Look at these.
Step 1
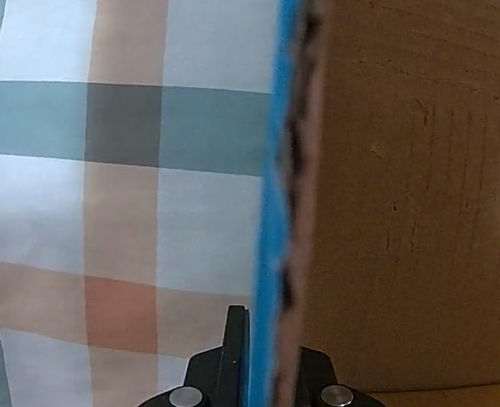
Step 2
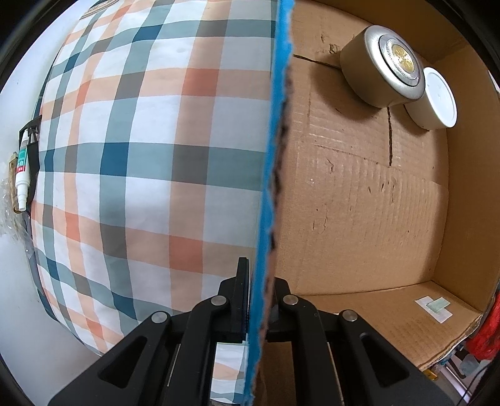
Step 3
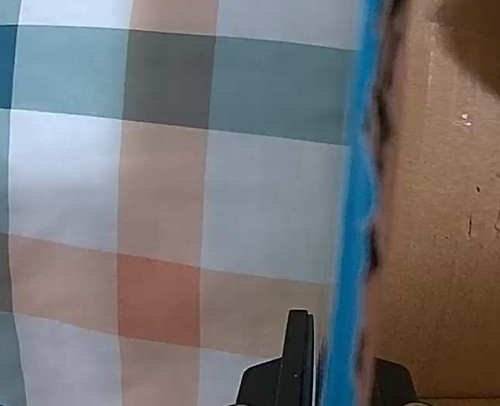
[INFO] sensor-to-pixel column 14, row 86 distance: 15 cm
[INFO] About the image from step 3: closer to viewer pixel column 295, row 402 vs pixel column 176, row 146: pixel column 295, row 402
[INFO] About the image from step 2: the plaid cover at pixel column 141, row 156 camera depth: 14 cm
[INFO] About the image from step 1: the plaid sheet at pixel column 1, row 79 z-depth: 14 cm
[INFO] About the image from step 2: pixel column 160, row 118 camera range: 13 cm
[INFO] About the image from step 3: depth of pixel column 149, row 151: 15 cm
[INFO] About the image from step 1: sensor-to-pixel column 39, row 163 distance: 14 cm
